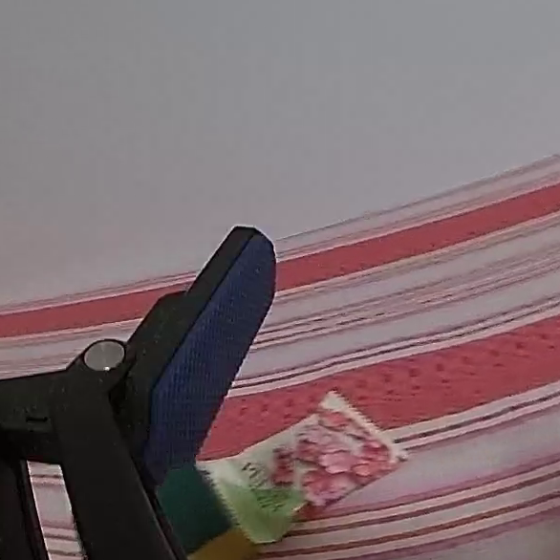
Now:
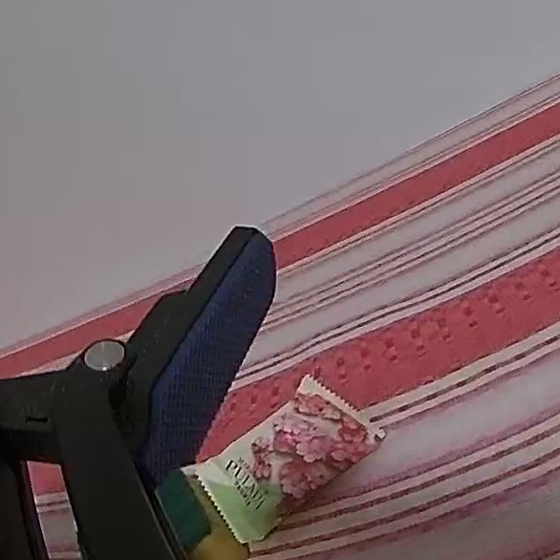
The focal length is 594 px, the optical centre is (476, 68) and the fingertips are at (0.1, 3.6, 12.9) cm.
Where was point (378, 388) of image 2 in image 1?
[402, 412]
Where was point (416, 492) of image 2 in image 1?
[437, 512]
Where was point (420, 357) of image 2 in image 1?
[446, 390]
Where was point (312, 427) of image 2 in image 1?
[335, 441]
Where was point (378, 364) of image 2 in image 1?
[402, 391]
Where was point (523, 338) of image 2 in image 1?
[551, 382]
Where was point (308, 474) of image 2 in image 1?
[330, 484]
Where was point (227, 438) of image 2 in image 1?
[238, 441]
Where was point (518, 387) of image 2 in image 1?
[543, 425]
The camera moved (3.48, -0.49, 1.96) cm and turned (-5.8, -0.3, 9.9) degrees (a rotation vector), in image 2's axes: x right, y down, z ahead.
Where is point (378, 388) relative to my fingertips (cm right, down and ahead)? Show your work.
Same point in image 1: (402, 412)
Lens distortion: too large to triangulate
Depth by eye ≈ 23.2 cm
Right of the camera ≈ -4.3 cm
Down from the camera ≈ 14.1 cm
Offset = (right, down, depth) - fingertips = (-4.3, 14.1, 23.2) - (0.1, 3.6, 12.9) = (-4.4, 10.5, 10.3) cm
Is that point where the fingertips would close? no
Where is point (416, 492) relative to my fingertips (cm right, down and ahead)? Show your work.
Same point in image 1: (437, 512)
Lens distortion: too large to triangulate
Depth by eye ≈ 17.0 cm
Right of the camera ≈ -2.1 cm
Down from the camera ≈ 15.0 cm
Offset = (right, down, depth) - fingertips = (-2.1, 15.0, 17.0) - (0.1, 3.6, 12.9) = (-2.2, 11.4, 4.1) cm
Is that point where the fingertips would close? no
